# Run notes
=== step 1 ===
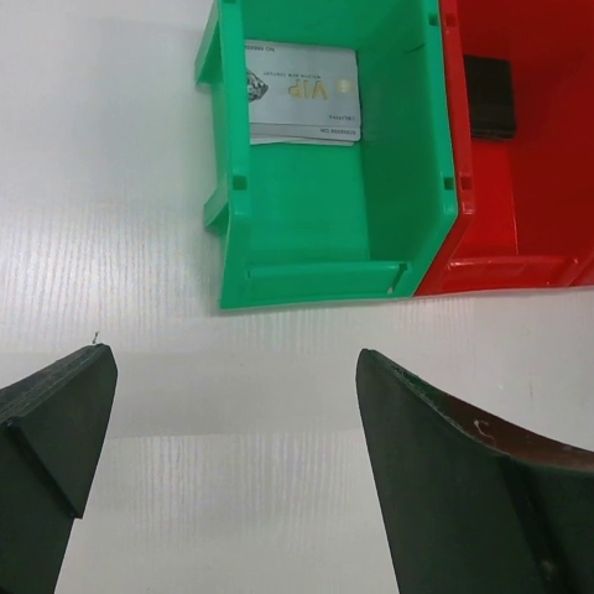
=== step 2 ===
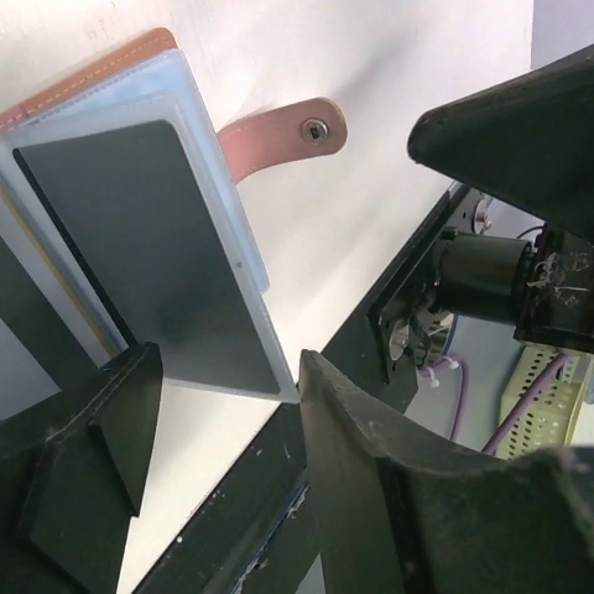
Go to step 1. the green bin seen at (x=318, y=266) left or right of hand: right
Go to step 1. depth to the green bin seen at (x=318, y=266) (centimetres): 26
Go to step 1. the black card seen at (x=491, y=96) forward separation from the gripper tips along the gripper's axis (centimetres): 24
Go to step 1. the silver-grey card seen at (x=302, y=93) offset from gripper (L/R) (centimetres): 4 to the right
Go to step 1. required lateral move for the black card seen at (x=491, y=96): right
